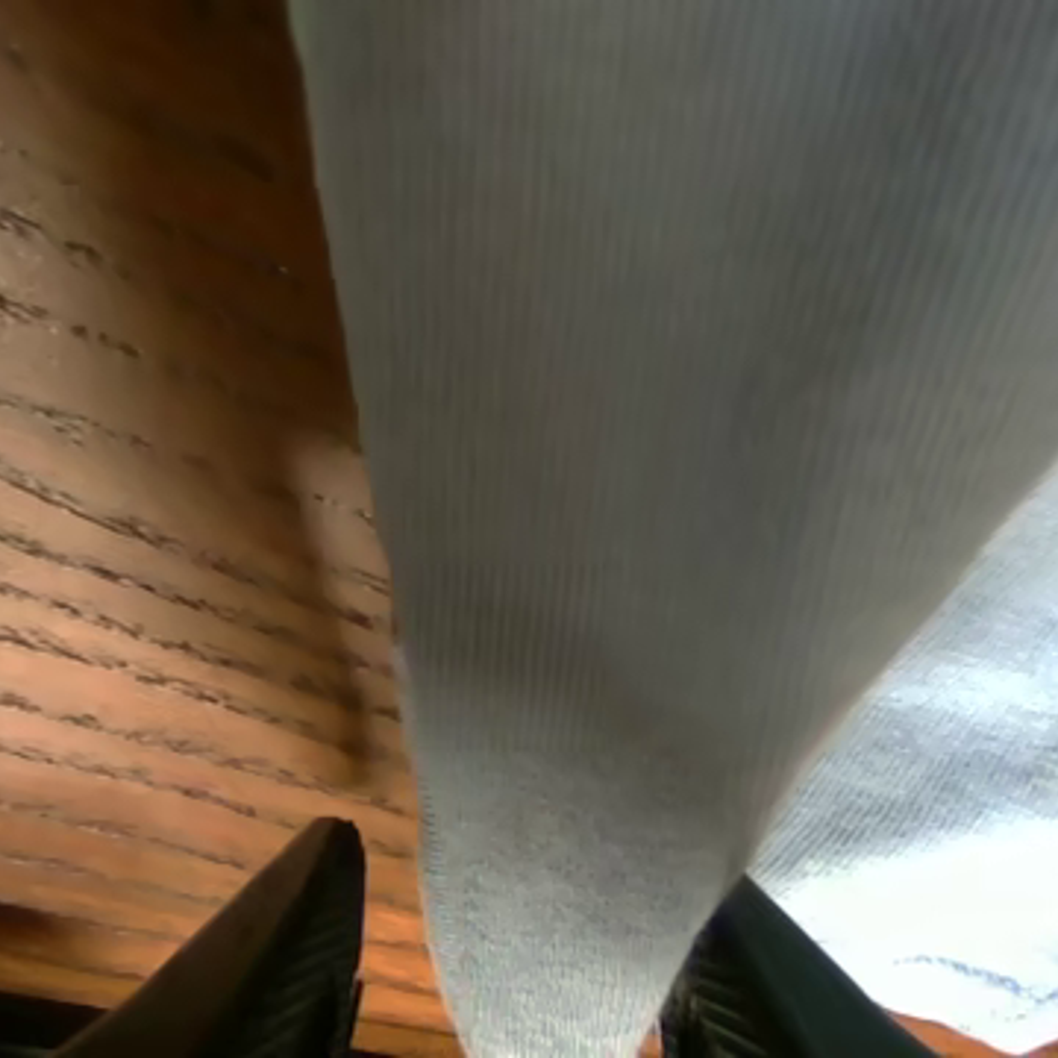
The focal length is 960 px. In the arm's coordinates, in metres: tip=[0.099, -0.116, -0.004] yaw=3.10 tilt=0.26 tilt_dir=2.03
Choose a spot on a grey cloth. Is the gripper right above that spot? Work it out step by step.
Grey cloth: pixel (768, 251)
Going straight down, the gripper lands at: (497, 797)
Offset right in the image ≈ 0.017 m
Offset up in the image ≈ 0.061 m
Image right, in the arm's axes = (cos(yaw), sin(yaw)) = (cos(3.10), sin(3.10)) = (-0.999, 0.042)
Image up, in the arm's axes = (-sin(yaw), cos(yaw)) = (-0.042, -0.999)
Move = offset right × image right + offset up × image up = 0.017 × (-0.999, 0.042) + 0.061 × (-0.042, -0.999) = (-0.020, -0.060) m
New position = tip + move = (0.099, -0.116) + (-0.020, -0.060) = (0.079, -0.176) m
Distance to move = √((-0.020)² + (-0.060)²) = 0.063 m
Lined up (within 0.02 m)? 0.063 ≥ 0.02, so no
